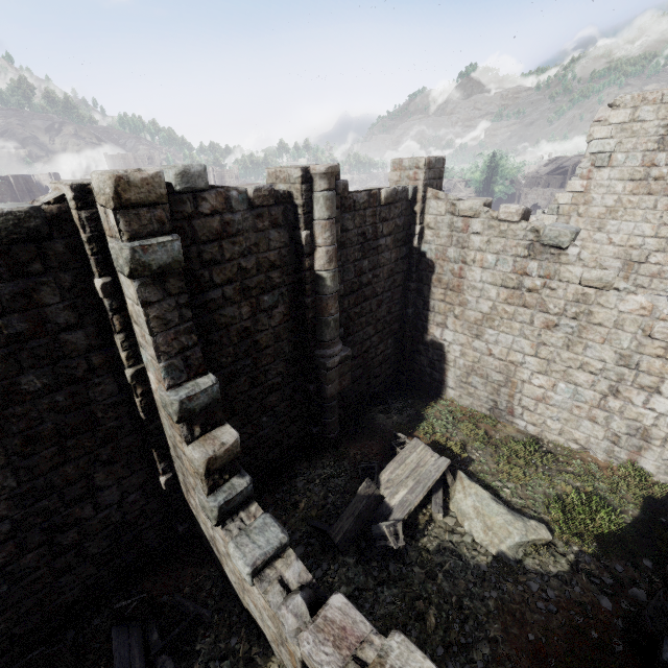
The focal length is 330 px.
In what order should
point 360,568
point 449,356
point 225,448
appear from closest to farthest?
point 225,448
point 360,568
point 449,356

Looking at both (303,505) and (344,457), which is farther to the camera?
(344,457)

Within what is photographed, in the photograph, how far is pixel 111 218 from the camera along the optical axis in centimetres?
466

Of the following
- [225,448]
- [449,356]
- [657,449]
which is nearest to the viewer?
[225,448]

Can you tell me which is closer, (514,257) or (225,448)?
(225,448)

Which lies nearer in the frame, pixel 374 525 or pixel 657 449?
pixel 374 525

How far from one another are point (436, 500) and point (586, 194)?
11803 millimetres

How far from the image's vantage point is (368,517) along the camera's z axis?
336 inches

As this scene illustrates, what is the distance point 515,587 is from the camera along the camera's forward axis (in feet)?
22.7

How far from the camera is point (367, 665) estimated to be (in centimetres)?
412

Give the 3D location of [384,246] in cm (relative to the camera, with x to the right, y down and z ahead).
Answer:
(162, -279, 1070)

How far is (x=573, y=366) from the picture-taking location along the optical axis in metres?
9.48

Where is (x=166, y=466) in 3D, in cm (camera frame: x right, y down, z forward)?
(-356, 281, 710)

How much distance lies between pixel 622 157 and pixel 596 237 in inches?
102

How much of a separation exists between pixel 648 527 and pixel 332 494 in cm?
760

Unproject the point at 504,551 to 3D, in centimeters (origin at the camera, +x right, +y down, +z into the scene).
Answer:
(383, 489, 750)

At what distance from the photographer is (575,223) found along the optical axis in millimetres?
12523

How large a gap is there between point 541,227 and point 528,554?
26.3 ft

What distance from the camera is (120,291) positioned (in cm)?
554

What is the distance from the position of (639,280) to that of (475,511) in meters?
9.96

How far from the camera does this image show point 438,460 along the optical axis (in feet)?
29.0

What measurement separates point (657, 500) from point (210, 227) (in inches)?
488

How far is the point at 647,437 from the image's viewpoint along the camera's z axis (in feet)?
29.0
